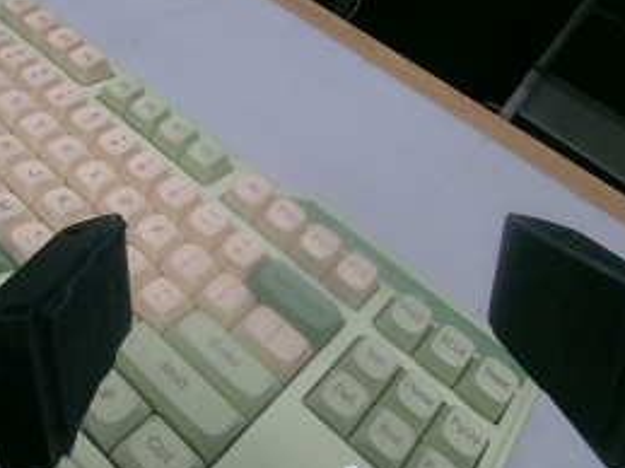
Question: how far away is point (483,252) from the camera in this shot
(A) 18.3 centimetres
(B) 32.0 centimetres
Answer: B

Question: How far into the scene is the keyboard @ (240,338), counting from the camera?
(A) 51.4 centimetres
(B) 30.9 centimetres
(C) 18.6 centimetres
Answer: C

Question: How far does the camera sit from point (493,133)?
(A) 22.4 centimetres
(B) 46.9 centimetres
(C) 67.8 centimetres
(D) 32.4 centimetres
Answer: B

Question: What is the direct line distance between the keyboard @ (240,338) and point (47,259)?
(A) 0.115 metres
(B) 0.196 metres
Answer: A

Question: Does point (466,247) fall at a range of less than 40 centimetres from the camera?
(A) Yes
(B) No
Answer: A

